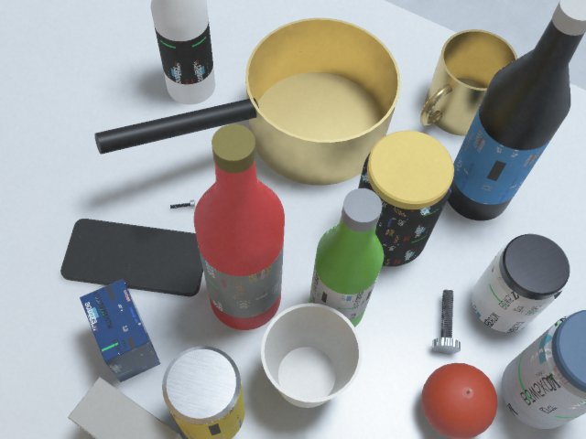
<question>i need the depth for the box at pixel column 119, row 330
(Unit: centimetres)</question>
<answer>65.0 cm</answer>
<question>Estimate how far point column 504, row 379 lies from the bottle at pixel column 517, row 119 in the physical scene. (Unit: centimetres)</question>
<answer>26.1 cm</answer>
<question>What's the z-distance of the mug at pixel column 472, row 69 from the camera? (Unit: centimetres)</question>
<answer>86.9 cm</answer>
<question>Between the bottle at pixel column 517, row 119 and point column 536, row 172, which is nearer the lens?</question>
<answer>the bottle at pixel column 517, row 119</answer>
